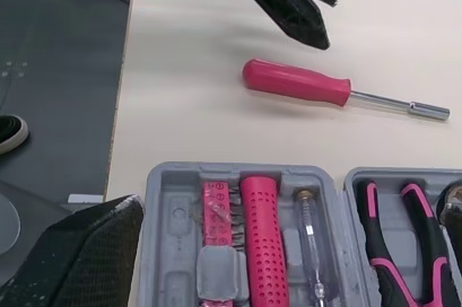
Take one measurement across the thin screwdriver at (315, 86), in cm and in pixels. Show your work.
Physical size: about 17.3 cm
Opposite edges: (242, 71), (448, 114)
Apparent size = sqrt((448 - 242)^2 + (114 - 71)^2) = 210 px
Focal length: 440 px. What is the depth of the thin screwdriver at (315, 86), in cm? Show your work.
Distance from the camera = focal length * physical size / apparent size = 440 * 17.3 / 210 = 36.2 cm
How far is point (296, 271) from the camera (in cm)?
26.2
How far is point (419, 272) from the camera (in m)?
0.270
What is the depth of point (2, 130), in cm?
113.7
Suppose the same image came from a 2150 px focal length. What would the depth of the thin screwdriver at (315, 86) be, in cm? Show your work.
Distance from the camera = focal length * physical size / apparent size = 2150 * 17.3 / 210 = 177.1 cm
